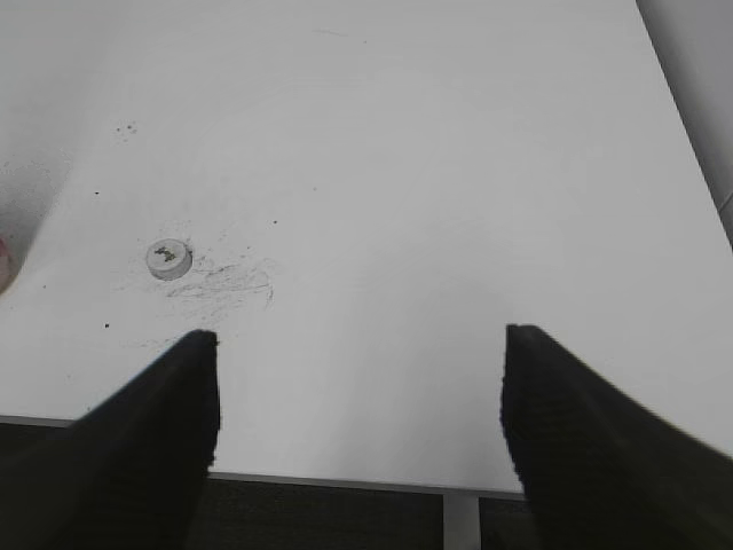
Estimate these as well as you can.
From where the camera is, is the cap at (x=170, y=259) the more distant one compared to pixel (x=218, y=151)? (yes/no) No.
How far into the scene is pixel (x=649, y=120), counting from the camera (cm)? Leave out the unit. 50.5
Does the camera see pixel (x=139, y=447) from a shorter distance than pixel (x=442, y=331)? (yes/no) Yes.
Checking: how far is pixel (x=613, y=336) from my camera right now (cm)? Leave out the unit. 38.0
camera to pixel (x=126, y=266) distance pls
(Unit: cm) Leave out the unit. 41.1
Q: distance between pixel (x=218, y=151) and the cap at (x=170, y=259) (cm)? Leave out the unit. 12.1
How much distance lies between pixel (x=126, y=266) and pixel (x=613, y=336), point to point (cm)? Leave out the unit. 34.5
